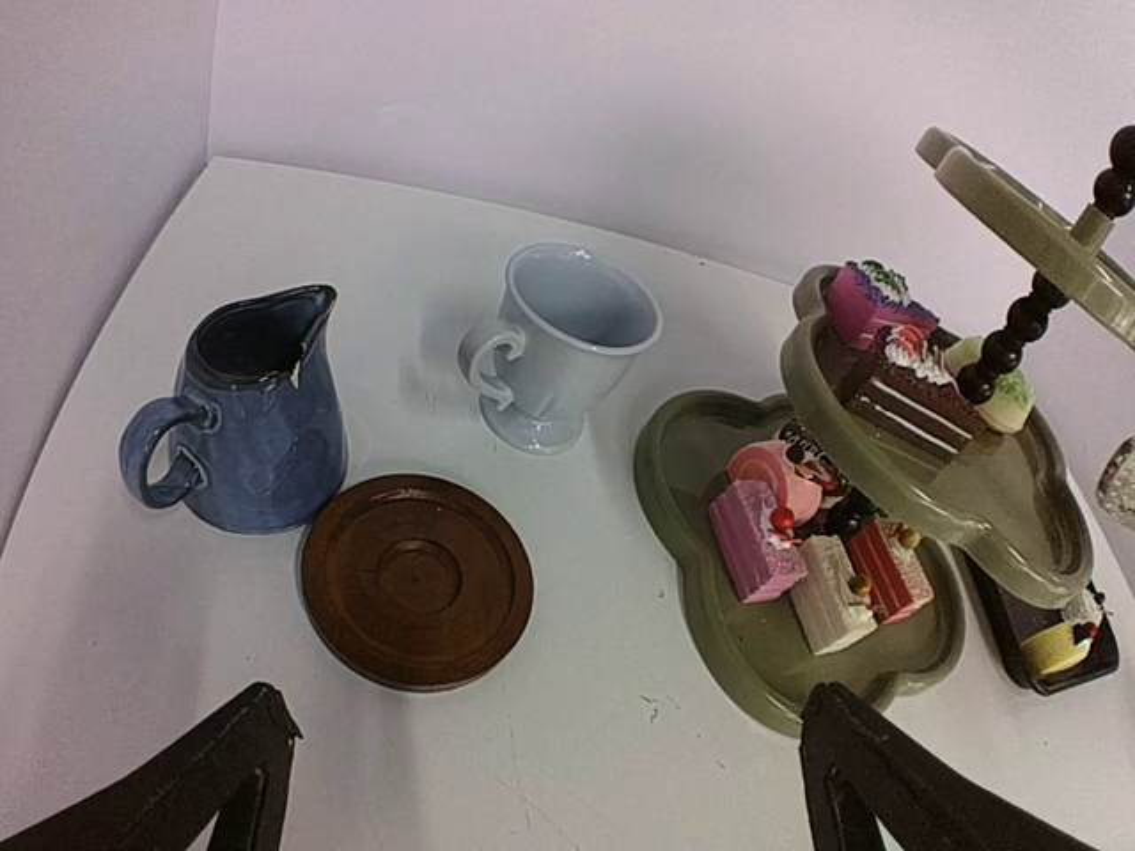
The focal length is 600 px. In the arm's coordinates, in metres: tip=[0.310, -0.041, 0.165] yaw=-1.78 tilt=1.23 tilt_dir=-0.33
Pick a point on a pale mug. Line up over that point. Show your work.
Pale mug: pixel (534, 382)
Where the gripper would land: (412, 811)
Gap right in the picture ≈ 0.028 m
Gap up in the picture ≈ 0.201 m
Picture right, in the arm's axes = (cos(yaw), sin(yaw)) = (cos(-1.78), sin(-1.78)) = (-0.208, -0.978)
Picture up, in the arm's axes = (-sin(yaw), cos(yaw)) = (0.978, -0.208)
Move = gap right × picture right + gap up × picture up = 0.028 × (-0.208, -0.978) + 0.201 × (0.978, -0.208) = (0.191, -0.069) m
New position = tip + move = (0.310, -0.041) + (0.191, -0.069) = (0.501, -0.110) m
Length of the move = √(0.191² + (-0.069)²) = 0.203 m
Already lined up (within 0.02 m)? 0.203 ≥ 0.02, so no
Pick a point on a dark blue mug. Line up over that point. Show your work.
Dark blue mug: pixel (254, 421)
Where the gripper would land: (412, 811)
Gap right in the picture ≈ -0.093 m
Gap up in the picture ≈ 0.125 m
Picture right, in the arm's axes = (cos(yaw), sin(yaw)) = (cos(-1.78), sin(-1.78)) = (-0.208, -0.978)
Picture up, in the arm's axes = (-sin(yaw), cos(yaw)) = (0.978, -0.208)
Move = gap right × picture right + gap up × picture up = -0.093 × (-0.208, -0.978) + 0.125 × (0.978, -0.208) = (0.142, 0.065) m
New position = tip + move = (0.310, -0.041) + (0.142, 0.065) = (0.452, 0.024) m
Length of the move = √(0.142² + 0.065²) = 0.156 m
Already lined up (within 0.02 m)? 0.156 ≥ 0.02, so no
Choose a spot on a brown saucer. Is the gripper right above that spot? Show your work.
Brown saucer: pixel (415, 571)
Where the gripper would land: (412, 811)
Gap right in the picture ≈ -0.012 m
Gap up in the picture ≈ 0.109 m
Picture right, in the arm's axes = (cos(yaw), sin(yaw)) = (cos(-1.78), sin(-1.78)) = (-0.208, -0.978)
Picture up, in the arm's axes = (-sin(yaw), cos(yaw)) = (0.978, -0.208)
Move = gap right × picture right + gap up × picture up = -0.012 × (-0.208, -0.978) + 0.109 × (0.978, -0.208) = (0.109, -0.011) m
New position = tip + move = (0.310, -0.041) + (0.109, -0.011) = (0.419, -0.052) m
Length of the move = √(0.109² + (-0.011)²) = 0.110 m
Lined up (within 0.02 m)? 0.110 ≥ 0.02, so no
